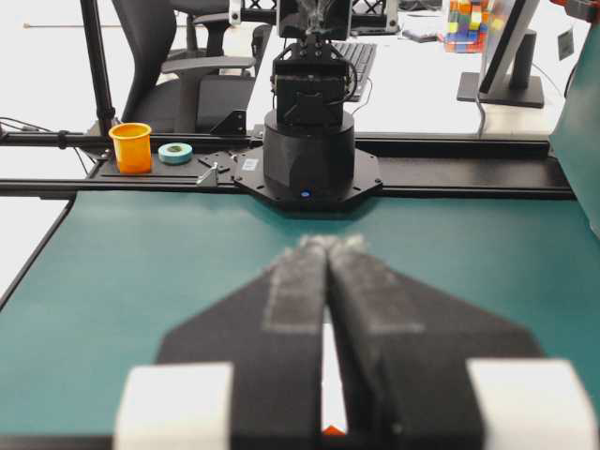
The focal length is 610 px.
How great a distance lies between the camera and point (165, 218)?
74.3 centimetres

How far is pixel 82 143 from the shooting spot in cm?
93.6

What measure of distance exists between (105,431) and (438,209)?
48.1cm

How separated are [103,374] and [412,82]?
1002 millimetres

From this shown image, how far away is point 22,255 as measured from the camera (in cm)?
67.8

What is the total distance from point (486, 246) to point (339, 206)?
0.588 feet

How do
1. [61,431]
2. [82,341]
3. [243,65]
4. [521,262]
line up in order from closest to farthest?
1. [61,431]
2. [82,341]
3. [521,262]
4. [243,65]

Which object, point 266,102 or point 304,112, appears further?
point 266,102

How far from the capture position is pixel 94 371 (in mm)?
523

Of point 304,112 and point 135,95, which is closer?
point 304,112

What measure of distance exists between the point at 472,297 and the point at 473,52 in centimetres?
107.9

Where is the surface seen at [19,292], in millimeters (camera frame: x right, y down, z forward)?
(-279, 54, 614)

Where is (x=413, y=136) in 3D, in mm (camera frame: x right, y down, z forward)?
(185, -157, 922)

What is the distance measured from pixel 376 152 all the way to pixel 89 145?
1.453 feet

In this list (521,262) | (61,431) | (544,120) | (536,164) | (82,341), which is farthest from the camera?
(544,120)

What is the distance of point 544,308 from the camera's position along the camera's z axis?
60.0cm

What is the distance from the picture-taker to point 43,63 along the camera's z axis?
258.2cm

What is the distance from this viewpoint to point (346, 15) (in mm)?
644

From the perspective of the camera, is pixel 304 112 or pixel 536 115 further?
pixel 536 115

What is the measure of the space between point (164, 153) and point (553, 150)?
559mm

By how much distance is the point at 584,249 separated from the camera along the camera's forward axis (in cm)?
69.1

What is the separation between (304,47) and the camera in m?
0.687

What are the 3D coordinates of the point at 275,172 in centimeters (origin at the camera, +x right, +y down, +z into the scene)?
(-2.3, -8.4, 77.7)
